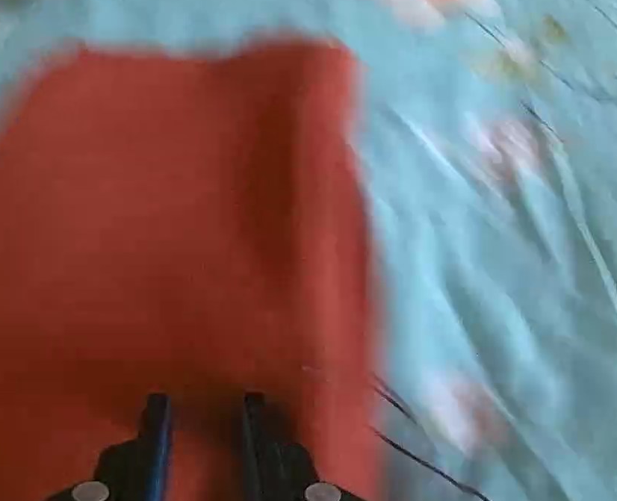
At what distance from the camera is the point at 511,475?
0.424 ft

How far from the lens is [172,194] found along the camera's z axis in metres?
0.18

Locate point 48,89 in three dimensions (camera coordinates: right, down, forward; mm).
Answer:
(-162, -109, 250)

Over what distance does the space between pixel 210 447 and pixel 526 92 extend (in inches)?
9.99

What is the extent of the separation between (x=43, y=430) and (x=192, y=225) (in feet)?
0.30

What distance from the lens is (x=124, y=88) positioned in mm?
240

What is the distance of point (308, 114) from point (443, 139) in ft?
0.29

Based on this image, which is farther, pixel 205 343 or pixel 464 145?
pixel 464 145

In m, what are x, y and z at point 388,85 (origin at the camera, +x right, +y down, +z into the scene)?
(0.051, -0.097, 0.258)

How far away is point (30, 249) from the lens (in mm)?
172

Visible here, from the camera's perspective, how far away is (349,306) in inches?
5.90

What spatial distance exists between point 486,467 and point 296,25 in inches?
11.26

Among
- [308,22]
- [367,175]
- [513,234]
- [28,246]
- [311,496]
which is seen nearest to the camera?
[311,496]

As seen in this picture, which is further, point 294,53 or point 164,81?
point 164,81

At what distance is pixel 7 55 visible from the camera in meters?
0.39

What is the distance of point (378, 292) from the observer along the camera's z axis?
18.2cm

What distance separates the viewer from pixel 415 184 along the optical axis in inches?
8.57

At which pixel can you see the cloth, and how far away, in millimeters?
(148, 215), 173 millimeters
